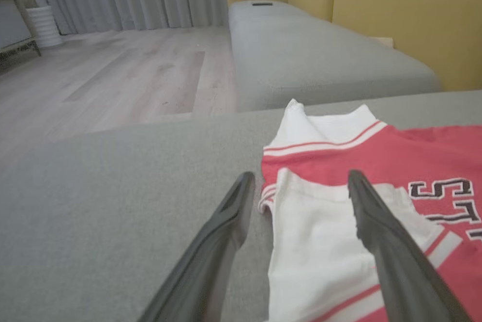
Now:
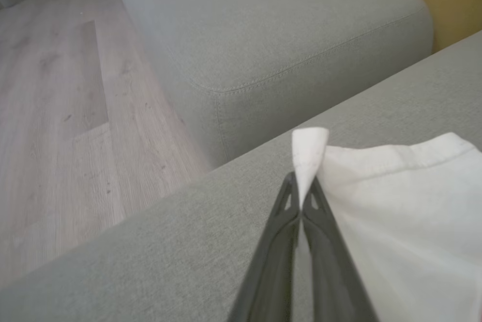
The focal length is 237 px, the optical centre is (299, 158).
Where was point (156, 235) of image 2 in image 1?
[219, 116]
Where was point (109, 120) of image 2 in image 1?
[192, 111]
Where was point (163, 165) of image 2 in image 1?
hidden
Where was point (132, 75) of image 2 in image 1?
[218, 90]
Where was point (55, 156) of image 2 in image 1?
[148, 122]
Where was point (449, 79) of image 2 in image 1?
[407, 98]
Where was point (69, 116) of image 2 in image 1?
[166, 102]
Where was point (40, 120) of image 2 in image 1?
[146, 100]
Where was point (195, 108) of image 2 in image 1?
[256, 95]
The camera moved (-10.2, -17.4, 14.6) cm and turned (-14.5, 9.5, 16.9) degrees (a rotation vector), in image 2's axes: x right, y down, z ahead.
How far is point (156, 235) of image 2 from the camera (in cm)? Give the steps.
In image 1: (219, 116)
Lens distortion: small
Corrected for the turn = (219, 116) rotated by (14.5, -9.5, -16.9) degrees = (145, 81)
Disparity in y = 81 − 235 = -154 px
Pixels from centre = 81 − 158 = -77 px
Depth = (focal length × move down − pixels from centre × move ahead) ÷ disparity = (237 × (-17.4) − (-77) × 14.6) ÷ (-154) = (-4123.8 − (-1124.2)) ÷ (-154) = -2999.6 ÷ (-154) = 19.5 cm
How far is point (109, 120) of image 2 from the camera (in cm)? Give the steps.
In image 1: (192, 111)
Lens distortion: too large to triangulate
Estimated depth ≈ 85.6 cm
